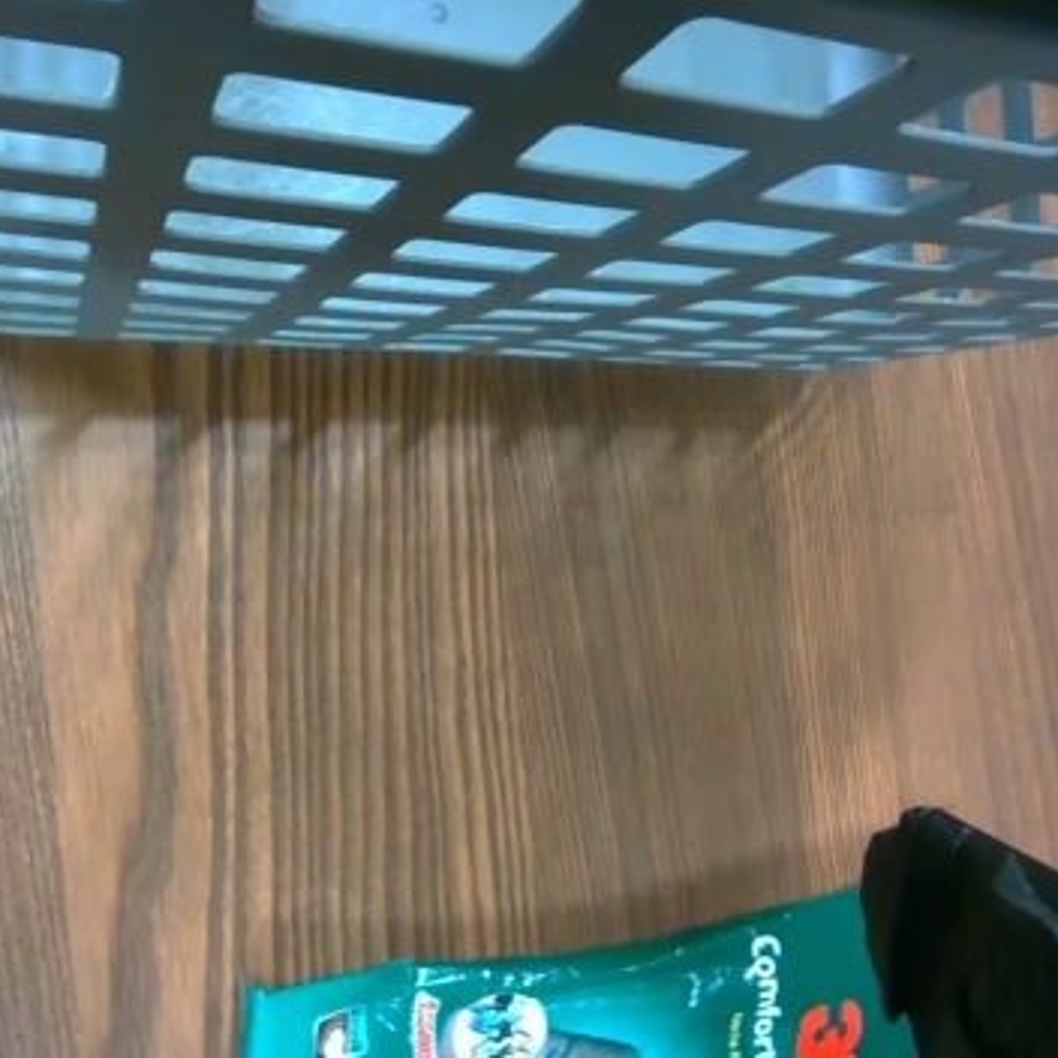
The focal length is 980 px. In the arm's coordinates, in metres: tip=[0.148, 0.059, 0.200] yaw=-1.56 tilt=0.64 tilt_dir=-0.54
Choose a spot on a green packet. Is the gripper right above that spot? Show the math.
Green packet: pixel (752, 987)
Spot straight below the gripper: (154, 683)
Gap right in the image ~ 0.207 m
Gap up in the image ~ -0.111 m
Image right, in the arm's axes = (cos(yaw), sin(yaw)) = (cos(-1.56), sin(-1.56)) = (0.011, -1.000)
Image up, in the arm's axes = (-sin(yaw), cos(yaw)) = (1.000, 0.011)
Move = gap right * image right + gap up * image up = 0.207 * (0.011, -1.000) + (-0.111) * (1.000, 0.011) = (-0.109, -0.208) m
New position = tip + move = (0.148, 0.059) + (-0.109, -0.208) = (0.039, -0.149) m
Length of the move = sqrt((-0.109)**2 + (-0.208)**2) = 0.235 m
Lined up (within 0.02 m)? 0.235 >= 0.02, so no
